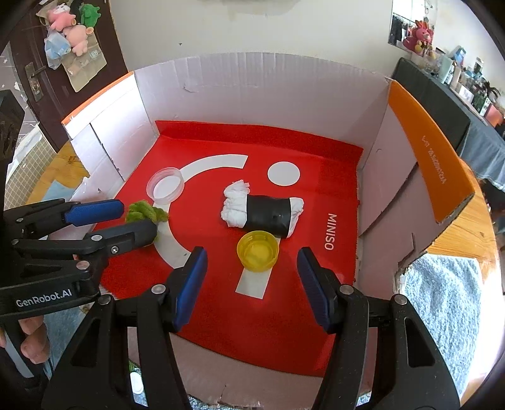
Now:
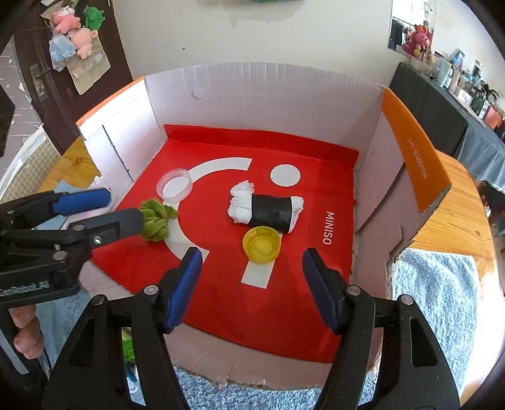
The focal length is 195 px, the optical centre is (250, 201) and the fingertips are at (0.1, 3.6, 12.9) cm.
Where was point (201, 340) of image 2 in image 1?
[194, 354]
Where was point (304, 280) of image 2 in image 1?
[300, 283]
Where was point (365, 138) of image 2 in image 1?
[370, 134]
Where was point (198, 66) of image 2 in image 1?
[189, 57]
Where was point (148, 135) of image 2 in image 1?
[139, 131]
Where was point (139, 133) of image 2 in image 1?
[130, 129]
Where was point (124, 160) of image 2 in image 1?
[114, 159]
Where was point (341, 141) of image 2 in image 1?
[344, 137]
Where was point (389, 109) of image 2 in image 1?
[398, 103]
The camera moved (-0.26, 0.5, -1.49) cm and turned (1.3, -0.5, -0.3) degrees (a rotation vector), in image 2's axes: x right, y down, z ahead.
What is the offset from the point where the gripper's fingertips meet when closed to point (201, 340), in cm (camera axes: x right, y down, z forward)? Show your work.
Same point in image 1: (194, 354)
Lens distortion: too large to triangulate
Depth by eye ≈ 10.3 cm
Right of the camera ≈ -3.3 cm
Down from the camera ≈ 9.3 cm
From the fingertips = (right, down, depth) − fingertips = (-3.3, 9.3, 10.3) − (0.1, 3.6, 12.9) = (-3.4, 5.7, -2.6) cm
Between the fingers? no
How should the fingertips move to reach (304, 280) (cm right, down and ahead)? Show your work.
Same point in image 1: (300, 283)
Lens distortion: too large to triangulate
Depth by eye ≈ 13.9 cm
Right of the camera ≈ 4.2 cm
Down from the camera ≈ 6.2 cm
From the fingertips = (right, down, depth) − fingertips = (4.2, 6.2, 13.9) − (0.1, 3.6, 12.9) = (4.1, 2.6, 1.0) cm
Between the fingers? no
